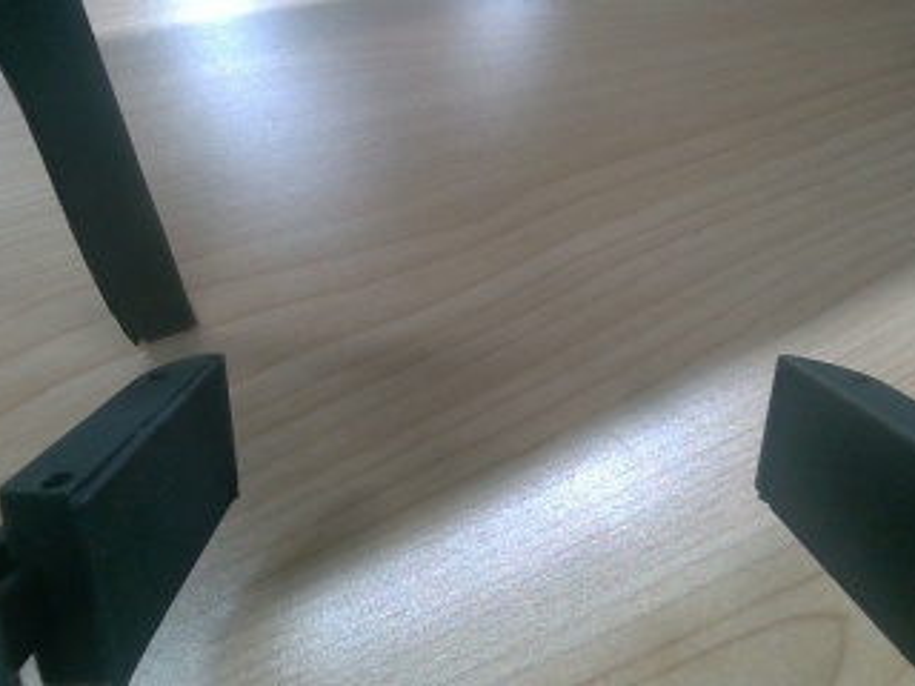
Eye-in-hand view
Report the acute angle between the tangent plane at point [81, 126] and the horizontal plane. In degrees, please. 90
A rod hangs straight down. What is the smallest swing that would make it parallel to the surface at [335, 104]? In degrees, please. 90
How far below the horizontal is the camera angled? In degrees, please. 51
